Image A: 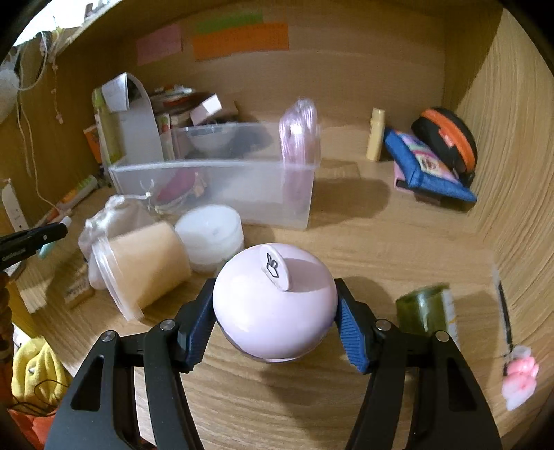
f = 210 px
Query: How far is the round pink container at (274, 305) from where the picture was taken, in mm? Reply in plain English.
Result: The depth is 81 millimetres.
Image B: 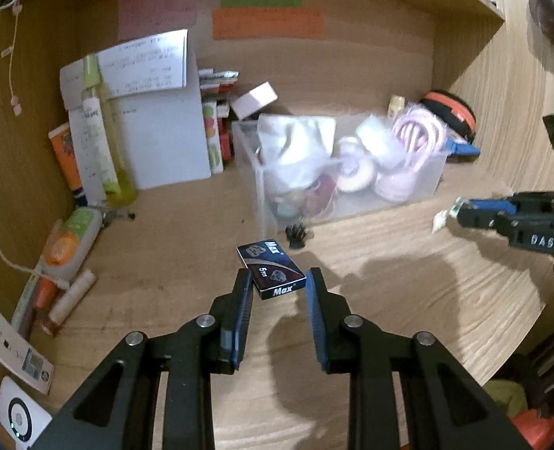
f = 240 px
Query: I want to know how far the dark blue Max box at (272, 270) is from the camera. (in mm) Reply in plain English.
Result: Somewhere near 133 millimetres.
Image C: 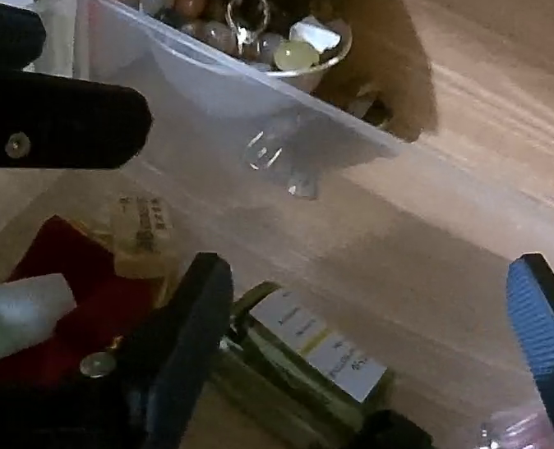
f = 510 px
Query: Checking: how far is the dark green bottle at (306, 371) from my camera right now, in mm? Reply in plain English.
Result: Close to 141 millimetres.
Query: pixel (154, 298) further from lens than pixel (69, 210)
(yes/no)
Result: no
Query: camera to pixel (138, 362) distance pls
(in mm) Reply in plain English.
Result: Roughly 85 millimetres.
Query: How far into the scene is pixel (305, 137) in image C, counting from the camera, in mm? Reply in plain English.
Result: About 180 millimetres.
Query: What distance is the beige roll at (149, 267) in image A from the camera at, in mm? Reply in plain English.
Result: Around 127 millimetres.
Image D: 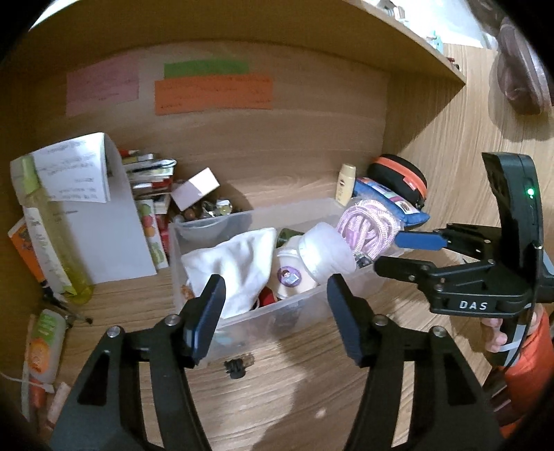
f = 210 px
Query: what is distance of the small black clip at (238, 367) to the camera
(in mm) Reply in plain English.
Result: It's about 164 millimetres away.
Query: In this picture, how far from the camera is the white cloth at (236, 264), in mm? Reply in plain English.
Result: 180 millimetres, roughly.
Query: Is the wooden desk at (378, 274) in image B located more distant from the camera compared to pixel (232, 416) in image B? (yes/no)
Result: yes
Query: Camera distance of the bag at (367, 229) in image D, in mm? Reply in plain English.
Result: About 255 millimetres from the camera.
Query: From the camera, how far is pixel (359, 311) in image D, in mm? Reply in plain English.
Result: Its depth is about 76 millimetres.
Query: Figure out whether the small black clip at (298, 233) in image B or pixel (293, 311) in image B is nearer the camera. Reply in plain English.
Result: The closer one is pixel (293, 311) in image B.
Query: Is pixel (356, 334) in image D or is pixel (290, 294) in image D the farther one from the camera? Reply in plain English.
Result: Pixel (290, 294) in image D, by depth.
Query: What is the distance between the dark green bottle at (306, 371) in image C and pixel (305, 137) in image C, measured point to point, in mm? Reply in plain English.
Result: They're about 83 millimetres apart.
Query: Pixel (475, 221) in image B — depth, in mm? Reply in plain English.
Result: Pixel (475, 221) in image B sits about 167 millimetres away.
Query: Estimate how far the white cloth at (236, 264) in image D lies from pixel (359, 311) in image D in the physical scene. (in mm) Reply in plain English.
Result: Around 124 millimetres.
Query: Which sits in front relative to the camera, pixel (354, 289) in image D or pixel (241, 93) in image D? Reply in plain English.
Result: Pixel (354, 289) in image D, by the look of it.
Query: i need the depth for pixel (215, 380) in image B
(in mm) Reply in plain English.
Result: 130 millimetres from the camera.
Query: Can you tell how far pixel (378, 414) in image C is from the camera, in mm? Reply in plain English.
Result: It's 141 millimetres away.
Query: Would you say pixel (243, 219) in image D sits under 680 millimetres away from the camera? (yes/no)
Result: yes
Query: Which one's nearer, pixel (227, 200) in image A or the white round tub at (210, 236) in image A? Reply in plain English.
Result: Should be the white round tub at (210, 236) in image A.
